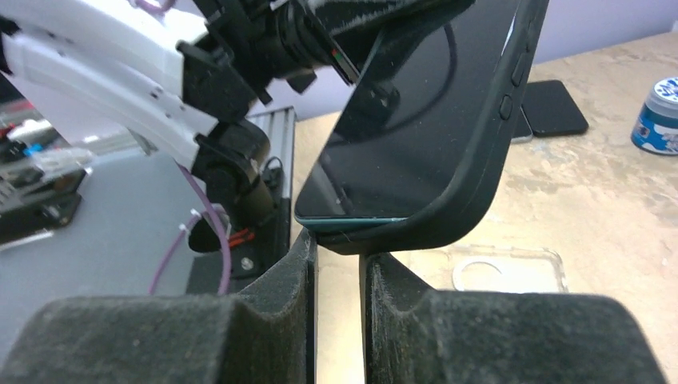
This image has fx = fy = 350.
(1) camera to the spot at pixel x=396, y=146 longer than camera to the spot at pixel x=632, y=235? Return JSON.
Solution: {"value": false}
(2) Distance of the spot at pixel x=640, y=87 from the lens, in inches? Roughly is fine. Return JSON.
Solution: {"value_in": 20}
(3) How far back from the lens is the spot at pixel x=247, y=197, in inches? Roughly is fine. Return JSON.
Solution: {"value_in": 16}
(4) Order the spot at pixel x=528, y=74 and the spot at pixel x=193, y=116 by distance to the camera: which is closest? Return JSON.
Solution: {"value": "spot at pixel x=528, y=74"}
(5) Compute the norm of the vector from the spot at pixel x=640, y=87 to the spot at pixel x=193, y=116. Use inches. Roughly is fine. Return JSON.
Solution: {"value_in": 25}
